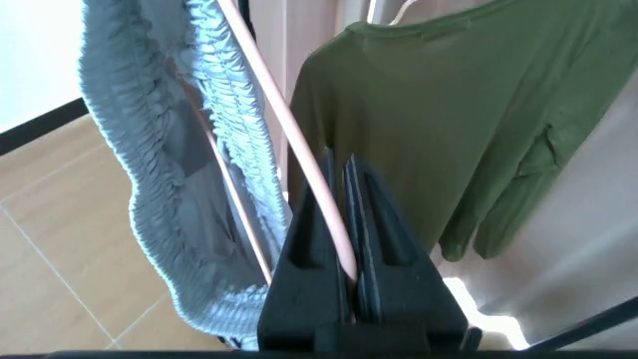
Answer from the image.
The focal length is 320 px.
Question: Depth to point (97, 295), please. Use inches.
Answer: 45.1 inches.

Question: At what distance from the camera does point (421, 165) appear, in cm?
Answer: 47.6 centimetres.

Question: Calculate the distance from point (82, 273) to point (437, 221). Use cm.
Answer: 127.3 centimetres.

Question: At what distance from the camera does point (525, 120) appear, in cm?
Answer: 47.1 centimetres.

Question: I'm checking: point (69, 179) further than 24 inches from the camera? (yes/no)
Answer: Yes.

